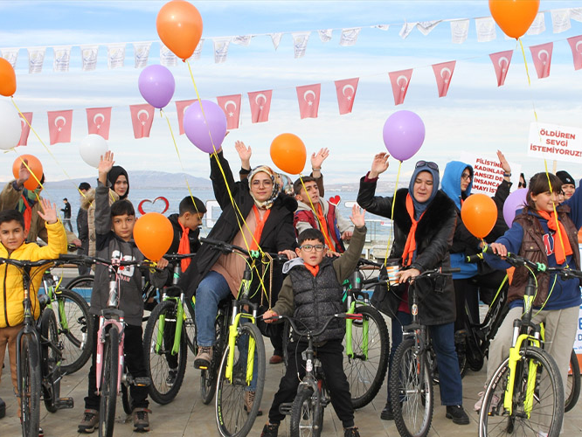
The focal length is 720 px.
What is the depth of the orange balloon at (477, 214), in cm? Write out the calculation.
Edge pixels: (479, 193), (479, 239)
Real span: about 34.0 cm
Span in pixels = 239 - 193 = 46 px
Depth = focal length * real span / span in pixels = 720 * 34.0 / 46 = 532.2 cm
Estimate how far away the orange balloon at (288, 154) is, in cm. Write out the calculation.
Edge pixels: (288, 133), (288, 173)
Real span: about 32.4 cm
Span in pixels = 173 - 133 = 40 px
Depth = focal length * real span / span in pixels = 720 * 32.4 / 40 = 583.2 cm
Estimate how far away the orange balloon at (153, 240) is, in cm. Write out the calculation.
Edge pixels: (153, 212), (153, 261)
Real span: about 35.2 cm
Span in pixels = 261 - 212 = 49 px
Depth = focal length * real span / span in pixels = 720 * 35.2 / 49 = 517.2 cm
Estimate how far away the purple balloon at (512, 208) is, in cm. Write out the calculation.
Edge pixels: (527, 188), (505, 222)
Real span: about 37.6 cm
Span in pixels = sqrt((527 - 505)^2 + (222 - 188)^2) = 40 px
Depth = focal length * real span / span in pixels = 720 * 37.6 / 40 = 676.8 cm
